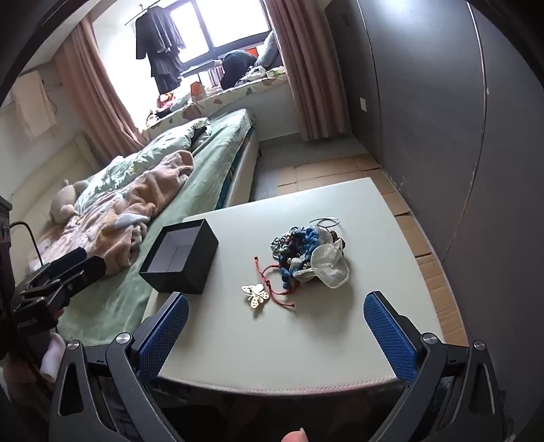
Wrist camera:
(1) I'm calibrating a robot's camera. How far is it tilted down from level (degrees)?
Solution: 38
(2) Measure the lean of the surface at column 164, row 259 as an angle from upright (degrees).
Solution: 1
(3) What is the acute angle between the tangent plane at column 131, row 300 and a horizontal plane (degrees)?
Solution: 2
